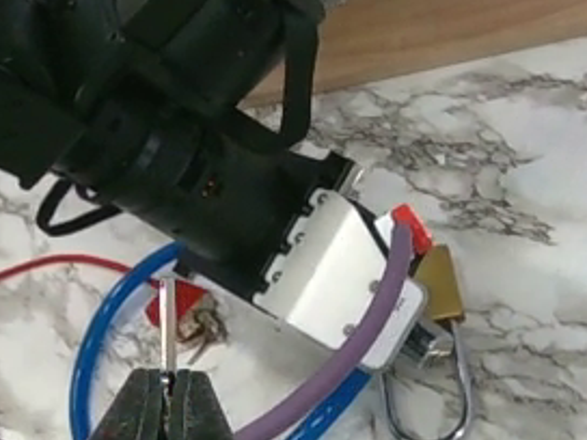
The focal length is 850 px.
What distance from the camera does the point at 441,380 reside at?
0.453m

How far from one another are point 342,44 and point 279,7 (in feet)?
0.914

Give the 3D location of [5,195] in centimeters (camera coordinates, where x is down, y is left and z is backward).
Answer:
(-2.1, 24.3, -69.8)

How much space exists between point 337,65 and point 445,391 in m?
0.245

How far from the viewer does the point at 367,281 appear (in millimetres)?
346

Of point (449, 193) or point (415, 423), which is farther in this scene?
point (449, 193)

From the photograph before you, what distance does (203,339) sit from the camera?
20.90 inches

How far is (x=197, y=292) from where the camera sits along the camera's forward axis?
530 millimetres

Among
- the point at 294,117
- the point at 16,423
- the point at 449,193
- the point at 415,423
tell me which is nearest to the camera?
the point at 294,117

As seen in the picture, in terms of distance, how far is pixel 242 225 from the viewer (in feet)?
1.246

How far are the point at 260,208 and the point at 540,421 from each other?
0.175 metres

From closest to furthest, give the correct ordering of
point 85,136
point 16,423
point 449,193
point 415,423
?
point 85,136
point 415,423
point 449,193
point 16,423

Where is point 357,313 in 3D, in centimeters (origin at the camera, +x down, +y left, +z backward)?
(3.8, -2.5, -34.7)

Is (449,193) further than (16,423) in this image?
No

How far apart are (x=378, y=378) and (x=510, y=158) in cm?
15.0

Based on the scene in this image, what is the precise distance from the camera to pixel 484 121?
52.9 cm

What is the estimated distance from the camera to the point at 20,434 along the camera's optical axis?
55.6 cm

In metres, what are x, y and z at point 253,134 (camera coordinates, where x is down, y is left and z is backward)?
(-0.036, 0.018, -0.365)

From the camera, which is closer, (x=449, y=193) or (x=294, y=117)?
(x=294, y=117)

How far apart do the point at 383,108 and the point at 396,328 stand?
24.5cm

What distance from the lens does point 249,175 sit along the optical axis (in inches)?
14.91

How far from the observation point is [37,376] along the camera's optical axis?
57.6cm

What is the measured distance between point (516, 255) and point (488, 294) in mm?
27
